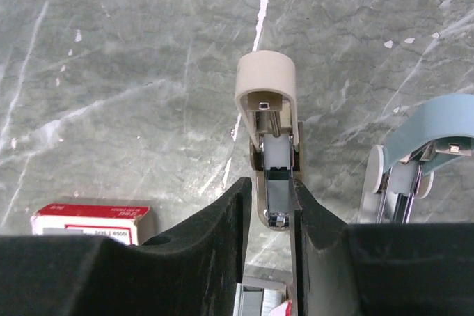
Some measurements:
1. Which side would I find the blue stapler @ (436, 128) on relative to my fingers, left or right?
right
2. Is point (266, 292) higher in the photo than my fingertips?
no
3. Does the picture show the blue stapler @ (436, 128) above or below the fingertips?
above
